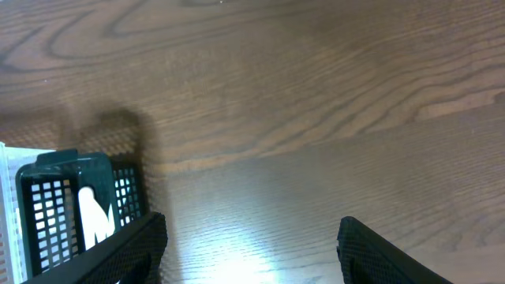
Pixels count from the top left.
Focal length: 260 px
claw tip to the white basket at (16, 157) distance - 39 cm
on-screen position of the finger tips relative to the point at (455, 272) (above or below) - above
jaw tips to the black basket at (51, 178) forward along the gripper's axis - 23 cm
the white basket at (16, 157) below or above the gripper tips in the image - above
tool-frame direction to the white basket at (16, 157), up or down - down
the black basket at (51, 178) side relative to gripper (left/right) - left
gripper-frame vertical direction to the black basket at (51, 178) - down
